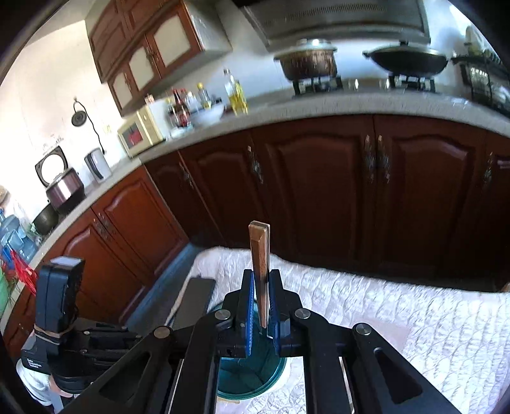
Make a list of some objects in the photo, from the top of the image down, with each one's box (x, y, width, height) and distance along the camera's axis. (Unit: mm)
1. cooking oil bottle: [224, 69, 24, 46], 869 mm
2. cooking oil bottle: [197, 82, 15, 27], 967 mm
3. cream microwave oven: [118, 99, 57, 59], 1019 mm
4. electric kettle: [84, 148, 28, 34], 868 mm
5. black rectangular object: [171, 278, 45, 52], 399 mm
6. teal plastic bucket: [217, 303, 70, 98], 176 mm

